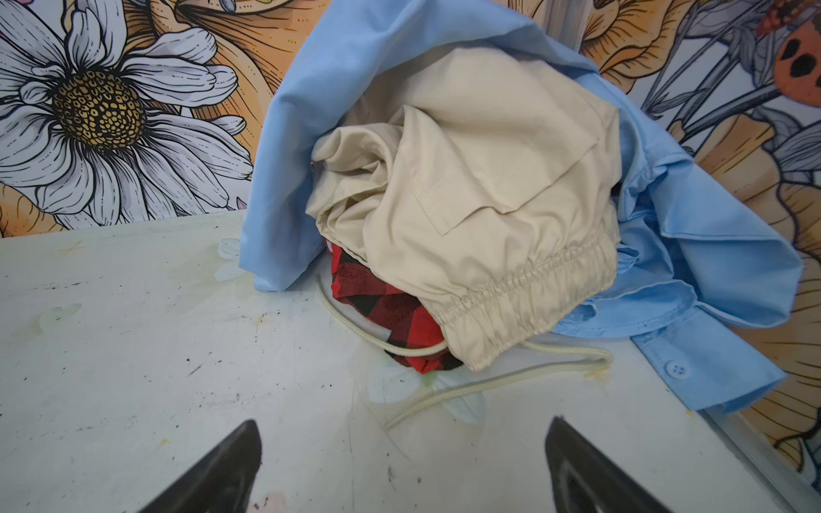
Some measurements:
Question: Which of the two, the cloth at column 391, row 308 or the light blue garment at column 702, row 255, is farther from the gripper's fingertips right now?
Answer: light blue garment

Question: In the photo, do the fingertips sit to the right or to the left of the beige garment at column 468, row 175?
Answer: left

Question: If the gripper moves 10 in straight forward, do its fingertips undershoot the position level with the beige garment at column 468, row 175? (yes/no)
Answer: No.

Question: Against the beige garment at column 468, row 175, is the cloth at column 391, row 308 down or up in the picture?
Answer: down

